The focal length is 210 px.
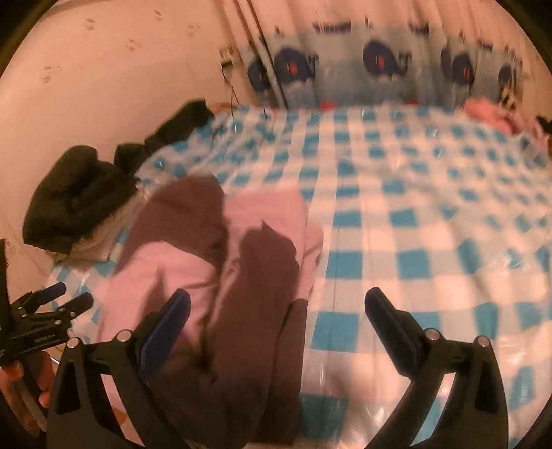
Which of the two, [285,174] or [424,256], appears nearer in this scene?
[424,256]

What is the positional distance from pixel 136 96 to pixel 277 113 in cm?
73.0

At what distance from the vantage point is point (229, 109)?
975 mm

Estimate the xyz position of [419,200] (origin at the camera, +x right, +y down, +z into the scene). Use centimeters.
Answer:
(31.0, -6.8, 38.2)

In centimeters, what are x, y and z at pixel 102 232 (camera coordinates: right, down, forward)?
(-47.3, 0.0, 44.2)

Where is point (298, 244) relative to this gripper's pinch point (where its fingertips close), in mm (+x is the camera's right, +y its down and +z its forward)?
(26, -22, 125)

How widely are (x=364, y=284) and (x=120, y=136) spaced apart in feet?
3.528

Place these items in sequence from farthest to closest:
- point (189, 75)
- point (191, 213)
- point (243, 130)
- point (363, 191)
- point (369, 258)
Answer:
point (189, 75), point (243, 130), point (363, 191), point (369, 258), point (191, 213)

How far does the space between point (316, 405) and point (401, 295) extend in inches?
7.37

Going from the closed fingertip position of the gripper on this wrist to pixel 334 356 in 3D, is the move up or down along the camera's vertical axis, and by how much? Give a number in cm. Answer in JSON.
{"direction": "down", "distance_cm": 11.4}

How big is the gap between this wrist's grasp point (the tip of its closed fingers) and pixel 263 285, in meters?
0.080

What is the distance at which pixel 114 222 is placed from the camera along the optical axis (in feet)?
1.604

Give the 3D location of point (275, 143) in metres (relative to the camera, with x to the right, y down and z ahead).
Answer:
(-0.001, -0.342, 0.776)

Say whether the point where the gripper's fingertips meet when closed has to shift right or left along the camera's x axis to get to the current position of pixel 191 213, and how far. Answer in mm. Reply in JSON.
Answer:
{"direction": "left", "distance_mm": 105}

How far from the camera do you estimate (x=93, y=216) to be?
1.303 feet

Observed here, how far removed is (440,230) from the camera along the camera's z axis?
306 millimetres

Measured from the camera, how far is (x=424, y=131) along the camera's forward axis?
543 millimetres

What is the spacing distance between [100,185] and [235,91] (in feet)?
3.165

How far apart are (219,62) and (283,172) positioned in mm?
956

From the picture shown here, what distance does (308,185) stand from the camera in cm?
53.9

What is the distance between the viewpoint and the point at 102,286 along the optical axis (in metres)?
0.382

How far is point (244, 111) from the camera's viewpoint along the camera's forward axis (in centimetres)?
82.6

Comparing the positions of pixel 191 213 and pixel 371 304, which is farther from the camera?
pixel 191 213

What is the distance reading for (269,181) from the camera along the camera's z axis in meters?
0.615

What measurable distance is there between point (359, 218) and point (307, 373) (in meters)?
0.298

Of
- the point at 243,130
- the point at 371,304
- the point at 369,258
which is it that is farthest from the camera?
the point at 243,130

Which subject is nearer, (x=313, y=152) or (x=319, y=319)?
(x=319, y=319)
